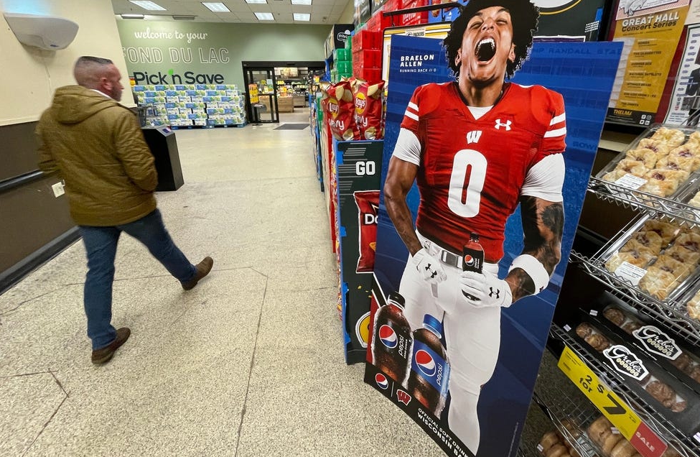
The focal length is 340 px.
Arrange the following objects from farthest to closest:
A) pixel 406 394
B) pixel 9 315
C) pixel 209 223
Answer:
pixel 209 223
pixel 9 315
pixel 406 394

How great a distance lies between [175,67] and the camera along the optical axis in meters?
12.8

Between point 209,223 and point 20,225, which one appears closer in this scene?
point 20,225

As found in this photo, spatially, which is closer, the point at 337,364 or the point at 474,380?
the point at 474,380

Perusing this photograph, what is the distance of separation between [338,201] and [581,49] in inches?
40.2

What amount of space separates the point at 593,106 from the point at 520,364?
75 cm

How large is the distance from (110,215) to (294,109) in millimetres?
18492

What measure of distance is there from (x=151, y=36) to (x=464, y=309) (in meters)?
15.4

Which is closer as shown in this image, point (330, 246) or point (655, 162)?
point (655, 162)

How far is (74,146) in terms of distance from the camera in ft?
5.84

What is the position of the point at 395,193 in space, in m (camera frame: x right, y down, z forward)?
(0.17, -0.13, 1.24)

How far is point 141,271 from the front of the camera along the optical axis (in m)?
2.95

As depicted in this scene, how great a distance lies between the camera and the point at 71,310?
246cm

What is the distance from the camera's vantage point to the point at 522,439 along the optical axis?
4.83ft

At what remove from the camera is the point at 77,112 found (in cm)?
171

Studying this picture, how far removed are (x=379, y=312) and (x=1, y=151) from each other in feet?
11.1

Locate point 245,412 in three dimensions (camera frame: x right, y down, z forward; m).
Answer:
(-0.51, 0.90, 1.67)

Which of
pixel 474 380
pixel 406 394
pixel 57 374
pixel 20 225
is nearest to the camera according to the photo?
pixel 474 380

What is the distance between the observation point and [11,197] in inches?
113

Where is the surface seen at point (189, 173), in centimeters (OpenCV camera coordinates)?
(-285, -98, 617)

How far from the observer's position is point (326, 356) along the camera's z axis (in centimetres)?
200

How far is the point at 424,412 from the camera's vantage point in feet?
4.66

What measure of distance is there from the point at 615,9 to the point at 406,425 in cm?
194
